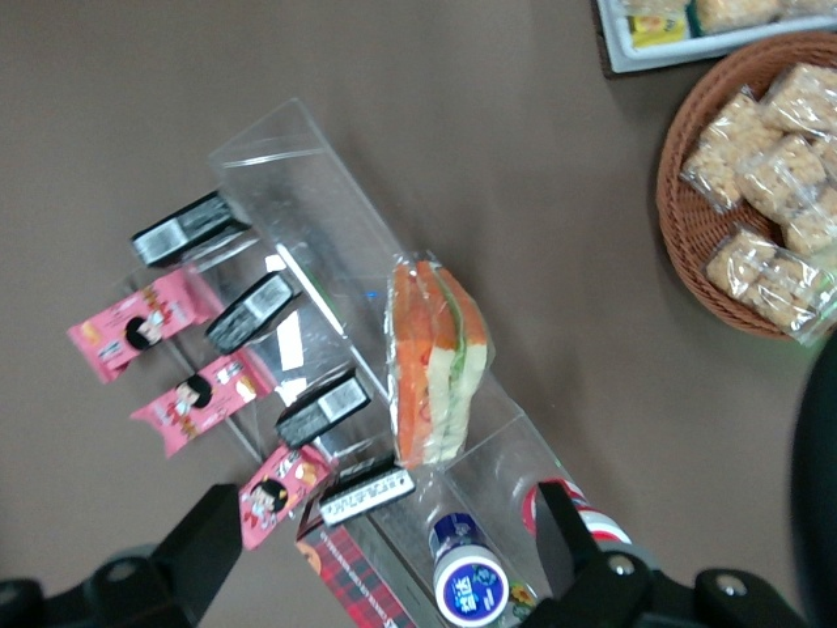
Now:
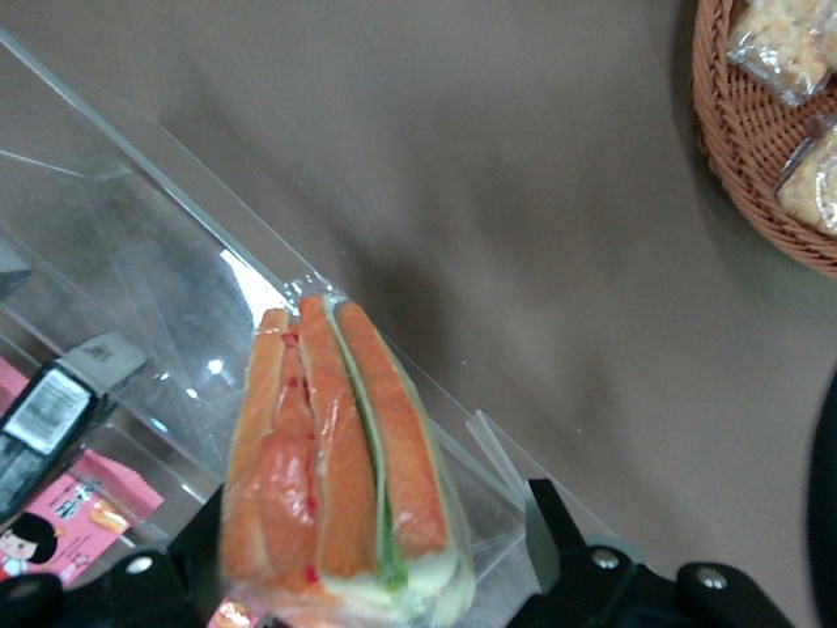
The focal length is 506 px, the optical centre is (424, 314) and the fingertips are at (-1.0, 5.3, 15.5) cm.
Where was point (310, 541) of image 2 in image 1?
[431, 336]
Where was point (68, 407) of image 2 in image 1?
[278, 297]
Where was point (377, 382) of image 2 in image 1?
[459, 296]
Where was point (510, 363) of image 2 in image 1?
[514, 347]
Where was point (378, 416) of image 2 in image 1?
[460, 306]
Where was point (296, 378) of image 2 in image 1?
[416, 292]
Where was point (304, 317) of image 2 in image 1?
[419, 269]
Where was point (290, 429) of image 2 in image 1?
[419, 307]
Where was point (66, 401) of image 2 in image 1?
[277, 294]
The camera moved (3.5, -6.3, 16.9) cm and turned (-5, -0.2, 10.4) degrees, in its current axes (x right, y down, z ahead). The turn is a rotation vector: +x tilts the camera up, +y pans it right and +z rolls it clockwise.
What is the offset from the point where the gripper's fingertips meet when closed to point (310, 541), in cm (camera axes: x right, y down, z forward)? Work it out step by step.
Match in image 1: (431, 336)
Lens distortion: small
Corrected for the turn = (431, 336) rotated by (5, 0.2, -10.4) degrees = (433, 290)
Disparity in y = 290 - 541 = -251 px
Pixels from centre = 290 - 314 = -24 px
Depth = (focal length * move down - pixels from centre * move ahead) / disparity = (506 * (-6.3) - (-24) * 16.9) / (-251) = (-3187.8 - (-405.6)) / (-251) = -2782.2 / (-251) = 11.1 cm
Right of the camera = (x - centre x) * depth / focal length = (310 - 424) * 11.1 / 506 = -2.5 cm
Down from the camera = (y - centre y) * depth / focal length = (541 - 314) * 11.1 / 506 = 5.0 cm
From the fingertips = (right, down, depth) - fingertips = (-2.5, 5.0, 11.1) - (-1.0, 5.3, 15.5) = (-1.5, -0.3, -4.4) cm
Between the fingers? maybe
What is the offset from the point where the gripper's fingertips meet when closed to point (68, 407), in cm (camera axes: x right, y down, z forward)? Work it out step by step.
Match in image 1: (278, 297)
Lens distortion: small
Corrected for the turn = (278, 297) rotated by (5, 0.2, -10.4) degrees = (275, 280)
Disparity in x = 275 - 68 = 207 px
Pixels from centre = 275 - 424 = -149 px
Depth = (focal length * move right - pixels from centre * move ahead) / disparity = (506 * 3.5 - (-149) * 16.9) / 207 = (1771 - (-2518.1)) / 207 = 4289.1 / 207 = 20.7 cm
Right of the camera: about -14.8 cm
Down from the camera: about 3.9 cm
From the fingertips = (right, down, depth) - fingertips = (-14.8, 3.9, 20.7) - (-1.0, 5.3, 15.5) = (-13.8, -1.4, 5.2) cm
Between the fingers? no
